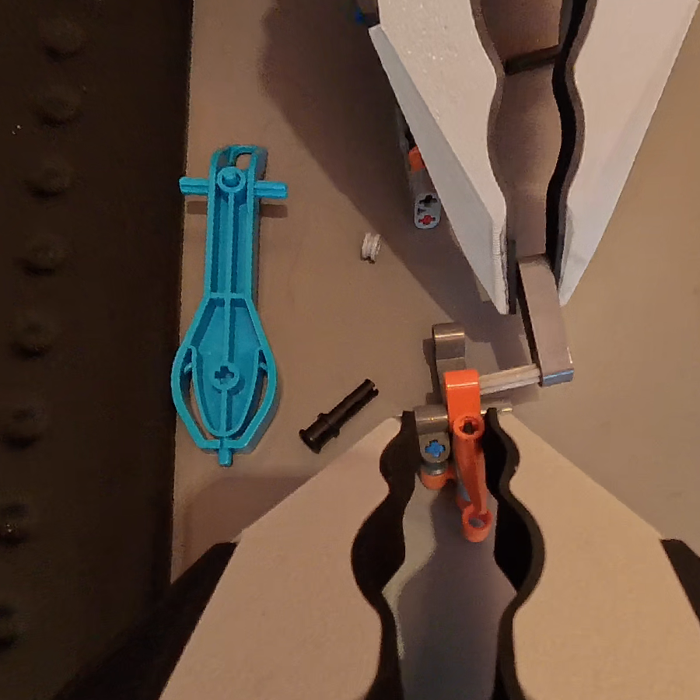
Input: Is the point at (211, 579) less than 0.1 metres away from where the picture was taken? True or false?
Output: True
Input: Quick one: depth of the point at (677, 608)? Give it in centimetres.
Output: 7.1
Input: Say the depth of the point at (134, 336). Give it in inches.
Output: 6.6
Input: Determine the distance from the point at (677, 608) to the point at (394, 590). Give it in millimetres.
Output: 89
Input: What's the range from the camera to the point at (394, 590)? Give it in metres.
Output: 0.149
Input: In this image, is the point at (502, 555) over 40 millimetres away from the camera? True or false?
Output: True
